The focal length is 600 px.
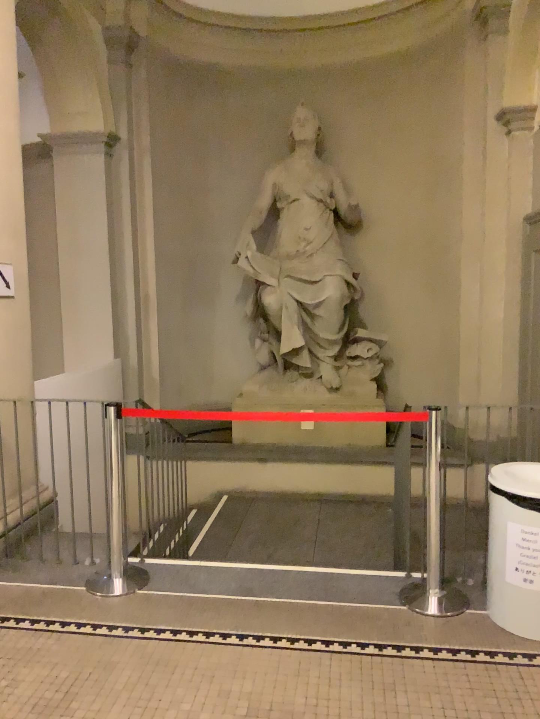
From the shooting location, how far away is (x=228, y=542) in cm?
491

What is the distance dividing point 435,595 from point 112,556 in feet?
5.82

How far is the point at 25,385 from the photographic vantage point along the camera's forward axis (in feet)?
13.3

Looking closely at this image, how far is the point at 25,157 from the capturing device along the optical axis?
409 cm

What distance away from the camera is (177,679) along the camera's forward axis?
2.49m

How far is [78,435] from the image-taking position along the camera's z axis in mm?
3545

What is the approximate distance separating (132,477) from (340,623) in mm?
1504

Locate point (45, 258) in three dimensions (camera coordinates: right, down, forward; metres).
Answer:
(-1.64, -0.68, 4.37)

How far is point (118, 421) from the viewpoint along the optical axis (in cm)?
333

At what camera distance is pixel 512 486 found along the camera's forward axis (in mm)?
2736

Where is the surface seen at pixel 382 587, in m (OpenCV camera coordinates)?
(0.61, 1.26, 3.19)

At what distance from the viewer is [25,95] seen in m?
4.16

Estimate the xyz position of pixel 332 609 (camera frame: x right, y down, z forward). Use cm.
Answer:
(32, 130, 301)

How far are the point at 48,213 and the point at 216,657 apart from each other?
3299 millimetres

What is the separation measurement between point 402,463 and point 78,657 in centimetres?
191

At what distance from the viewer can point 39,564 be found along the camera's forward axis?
3.48m

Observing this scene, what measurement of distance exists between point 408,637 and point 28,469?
259cm
